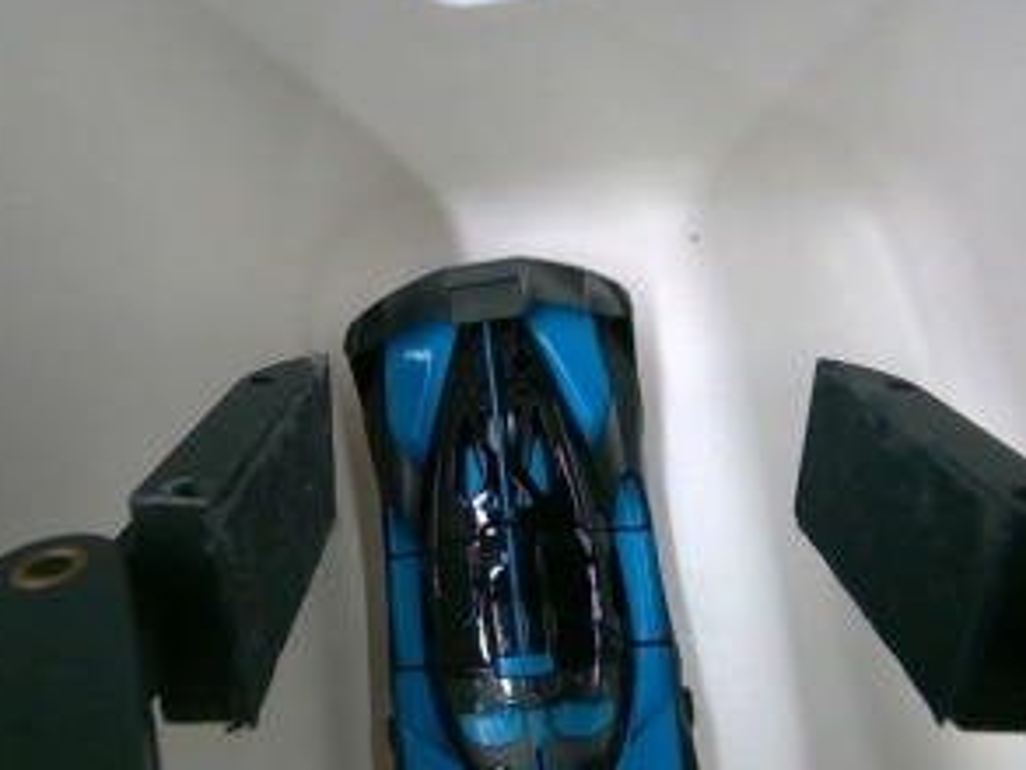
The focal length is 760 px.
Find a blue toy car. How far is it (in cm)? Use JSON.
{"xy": [537, 687], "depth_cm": 16.1}
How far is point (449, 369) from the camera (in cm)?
17.6
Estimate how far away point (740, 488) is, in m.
0.205
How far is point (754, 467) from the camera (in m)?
0.206
